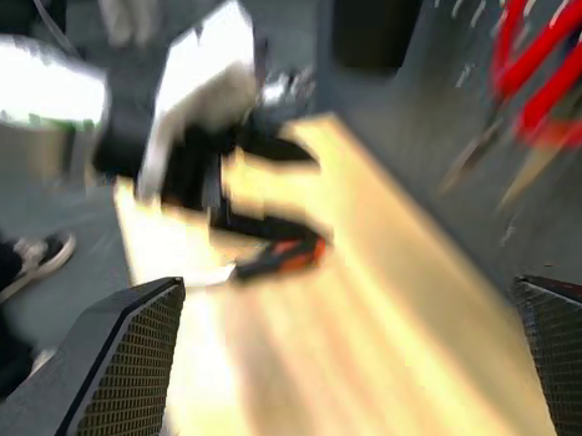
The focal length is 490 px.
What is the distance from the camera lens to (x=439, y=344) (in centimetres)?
38.8

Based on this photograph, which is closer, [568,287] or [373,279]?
[568,287]

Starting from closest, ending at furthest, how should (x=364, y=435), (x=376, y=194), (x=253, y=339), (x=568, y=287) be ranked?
(x=568, y=287) < (x=364, y=435) < (x=253, y=339) < (x=376, y=194)

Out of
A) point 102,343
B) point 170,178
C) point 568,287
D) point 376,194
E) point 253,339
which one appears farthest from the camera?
point 376,194

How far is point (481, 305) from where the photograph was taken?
0.413 meters

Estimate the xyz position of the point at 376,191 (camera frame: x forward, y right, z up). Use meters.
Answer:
(0.544, 0.095, 0.029)

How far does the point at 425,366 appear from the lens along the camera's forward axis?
0.373 meters

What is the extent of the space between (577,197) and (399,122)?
22.1 centimetres

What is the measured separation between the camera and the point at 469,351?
0.380 m

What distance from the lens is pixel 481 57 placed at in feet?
1.166

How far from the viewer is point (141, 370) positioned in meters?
0.079

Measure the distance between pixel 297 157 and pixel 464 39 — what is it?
0.513 feet

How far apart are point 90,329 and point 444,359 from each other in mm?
351

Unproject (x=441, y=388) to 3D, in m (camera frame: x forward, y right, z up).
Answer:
(0.359, 0.113, -0.127)

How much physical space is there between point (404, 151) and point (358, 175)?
77 millimetres

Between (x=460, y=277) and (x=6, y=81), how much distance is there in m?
0.370

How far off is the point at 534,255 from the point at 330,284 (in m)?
0.169

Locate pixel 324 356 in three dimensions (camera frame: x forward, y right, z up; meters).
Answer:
(0.384, 0.027, -0.110)

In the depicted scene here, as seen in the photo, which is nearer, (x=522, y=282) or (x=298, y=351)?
(x=522, y=282)

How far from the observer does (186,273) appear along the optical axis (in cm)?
45.8

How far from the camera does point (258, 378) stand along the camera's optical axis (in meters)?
0.372

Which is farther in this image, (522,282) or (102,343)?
(522,282)

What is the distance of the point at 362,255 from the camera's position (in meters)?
0.469
